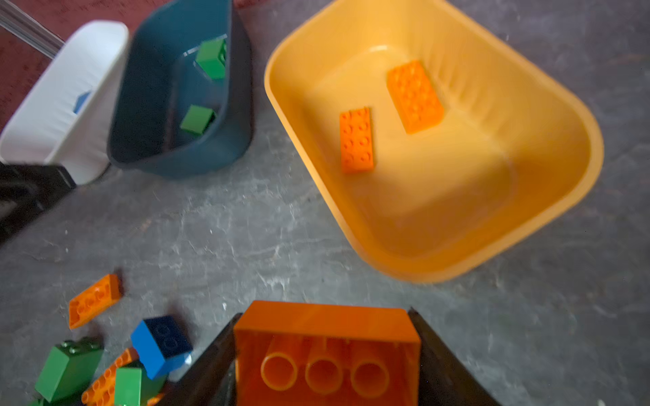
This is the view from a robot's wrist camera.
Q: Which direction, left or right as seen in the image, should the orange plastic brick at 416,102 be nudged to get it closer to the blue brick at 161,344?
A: left
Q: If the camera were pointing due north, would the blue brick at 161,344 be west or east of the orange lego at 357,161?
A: west
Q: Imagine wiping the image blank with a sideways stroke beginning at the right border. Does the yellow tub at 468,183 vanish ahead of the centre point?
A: yes
